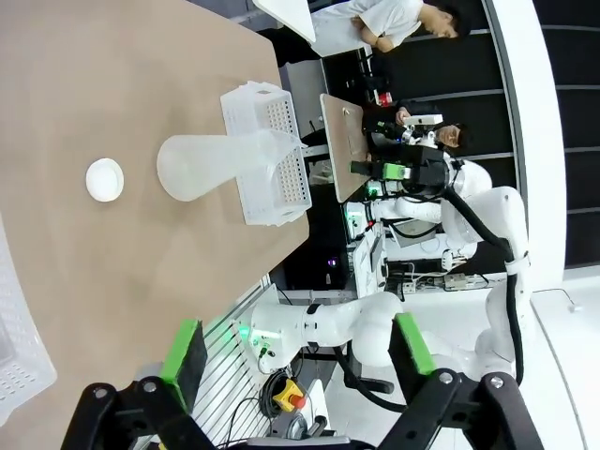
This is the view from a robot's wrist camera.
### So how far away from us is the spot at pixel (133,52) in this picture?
~41.4 centimeters

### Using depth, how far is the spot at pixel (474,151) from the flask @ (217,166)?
~440.6 centimeters

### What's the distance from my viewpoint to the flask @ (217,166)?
~46.2 centimeters

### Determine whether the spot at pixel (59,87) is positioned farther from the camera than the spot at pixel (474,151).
No

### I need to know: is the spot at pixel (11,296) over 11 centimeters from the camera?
Yes

